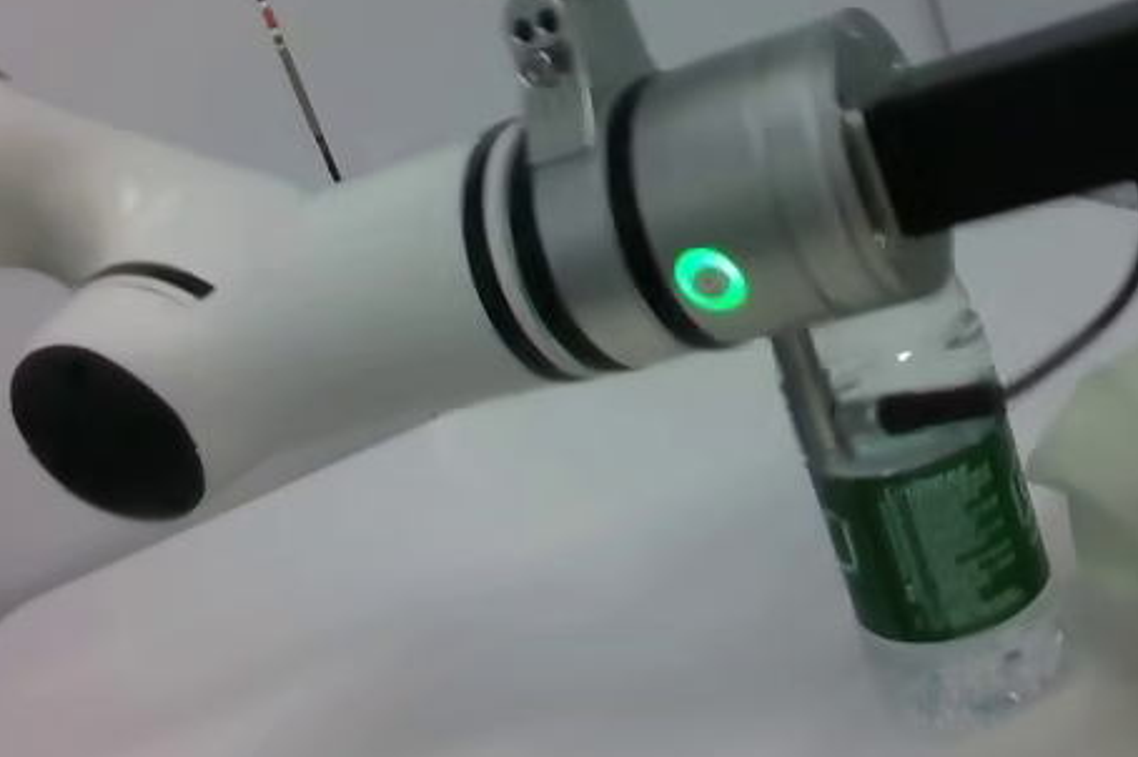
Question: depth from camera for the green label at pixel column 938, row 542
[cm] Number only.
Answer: 41.5

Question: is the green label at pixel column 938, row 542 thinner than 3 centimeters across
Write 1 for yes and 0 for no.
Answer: 0

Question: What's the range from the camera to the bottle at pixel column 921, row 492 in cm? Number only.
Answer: 41.1

